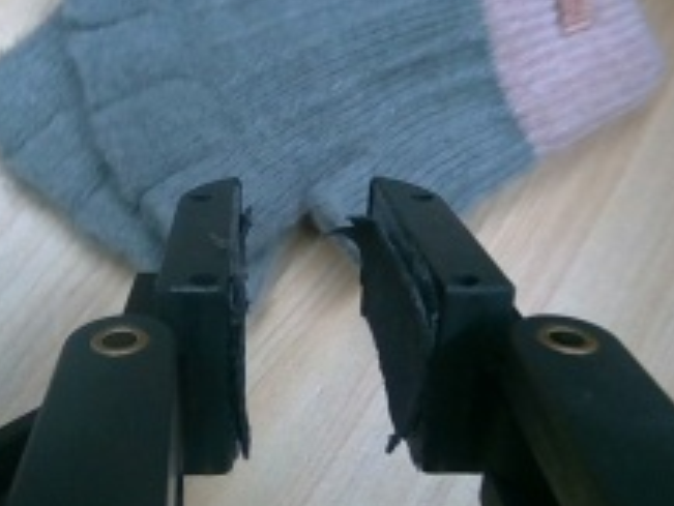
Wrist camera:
**Let me know the depth of the spot at (417, 57). Answer in inches.**
The spot at (417, 57) sits about 7.0 inches away.

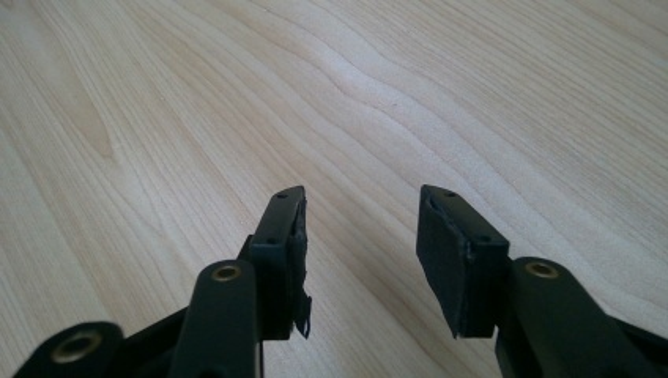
**Let me know the depth of the spot at (145, 339). Answer in inches.**
The spot at (145, 339) sits about 2.4 inches away.

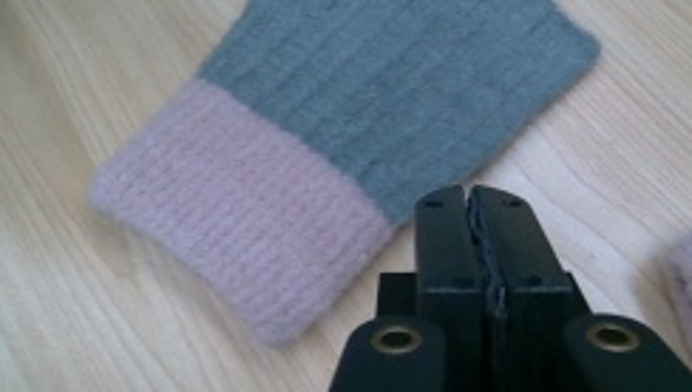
**Let me know the depth of the spot at (165, 132). Answer in inches.**
The spot at (165, 132) sits about 8.0 inches away.

